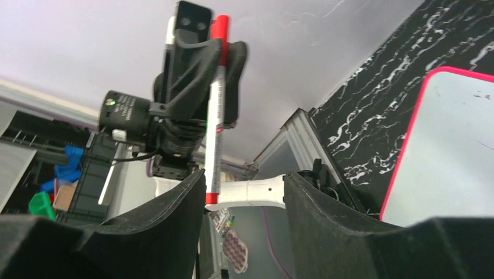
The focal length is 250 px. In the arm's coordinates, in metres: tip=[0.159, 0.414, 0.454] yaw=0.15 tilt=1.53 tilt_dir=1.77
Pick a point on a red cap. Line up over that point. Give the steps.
Red cap: pixel (222, 21)
Going straight down, the gripper lands at: (479, 259)
Offset right in the picture ≈ 0.020 m (as if seen from straight overhead; perspective puts the point's pixel left of the landing spot)
Offset up in the picture ≈ 0.109 m
Picture right, in the arm's axes = (cos(yaw), sin(yaw)) = (cos(0.15), sin(0.15)) = (0.989, 0.149)
Picture up, in the arm's axes = (-sin(yaw), cos(yaw)) = (-0.149, 0.989)
Move = offset right * picture right + offset up * picture up = 0.020 * (0.989, 0.149) + 0.109 * (-0.149, 0.989) = (0.004, 0.111) m
Target = tip + move = (0.159, 0.414) + (0.004, 0.111) = (0.163, 0.525) m
Length of the move = sqrt(0.004^2 + 0.111^2) = 0.111 m
Lined up before moving (within 0.02 m)? 0.111 >= 0.02, so no
